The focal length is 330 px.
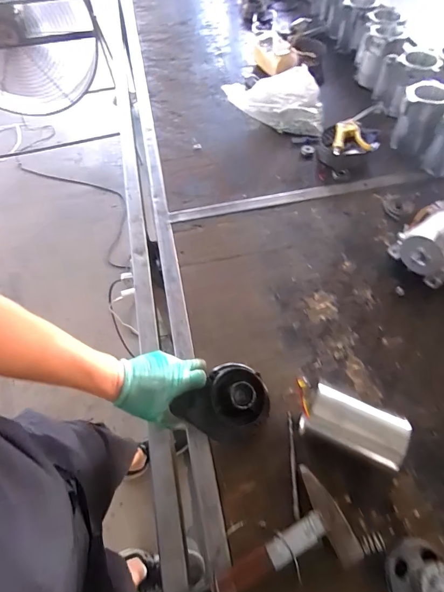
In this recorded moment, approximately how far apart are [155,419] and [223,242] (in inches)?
16.03

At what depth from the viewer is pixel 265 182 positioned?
0.843 m

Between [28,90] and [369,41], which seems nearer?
[369,41]

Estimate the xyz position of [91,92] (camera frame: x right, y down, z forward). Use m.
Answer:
(-0.808, -1.263, 2.071)

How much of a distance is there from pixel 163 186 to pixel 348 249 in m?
0.479

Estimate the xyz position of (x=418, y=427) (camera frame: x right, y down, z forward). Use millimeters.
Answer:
(322, 216, 547)

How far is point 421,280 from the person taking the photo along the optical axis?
2.241ft

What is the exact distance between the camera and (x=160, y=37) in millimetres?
1254

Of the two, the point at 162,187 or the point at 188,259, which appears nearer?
the point at 188,259

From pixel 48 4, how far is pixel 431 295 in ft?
6.736

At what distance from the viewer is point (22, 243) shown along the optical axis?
1783 mm

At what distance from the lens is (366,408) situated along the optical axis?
0.488 meters

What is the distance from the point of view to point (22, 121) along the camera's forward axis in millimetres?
2161

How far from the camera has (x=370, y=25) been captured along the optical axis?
0.967 meters

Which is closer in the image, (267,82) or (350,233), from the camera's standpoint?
(350,233)

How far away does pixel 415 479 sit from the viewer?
50.9cm

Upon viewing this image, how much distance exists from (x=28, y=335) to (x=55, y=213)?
175.9 cm

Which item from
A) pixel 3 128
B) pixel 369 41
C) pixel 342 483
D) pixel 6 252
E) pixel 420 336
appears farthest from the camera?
pixel 3 128

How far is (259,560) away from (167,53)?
144.4cm

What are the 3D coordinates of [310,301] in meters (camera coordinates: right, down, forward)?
(0.177, 0.011, 0.671)

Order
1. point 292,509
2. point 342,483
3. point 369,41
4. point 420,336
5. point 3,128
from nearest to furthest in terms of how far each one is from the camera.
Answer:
point 292,509
point 342,483
point 420,336
point 369,41
point 3,128

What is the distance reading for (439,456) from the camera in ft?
1.716

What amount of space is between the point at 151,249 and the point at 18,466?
61.0 cm
